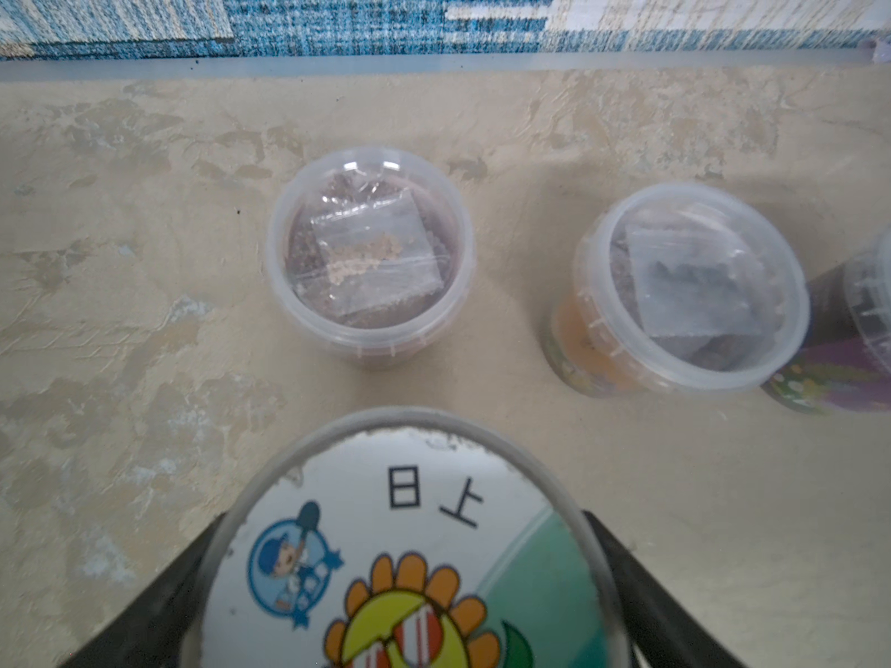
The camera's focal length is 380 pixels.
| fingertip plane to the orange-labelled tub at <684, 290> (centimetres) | 6 |
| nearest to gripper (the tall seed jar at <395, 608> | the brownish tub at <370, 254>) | tall seed jar |
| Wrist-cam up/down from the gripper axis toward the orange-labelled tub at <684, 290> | up |
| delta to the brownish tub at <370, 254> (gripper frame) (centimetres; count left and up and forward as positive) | (1, 5, 6) |
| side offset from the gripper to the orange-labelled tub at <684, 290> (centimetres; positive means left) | -9 |
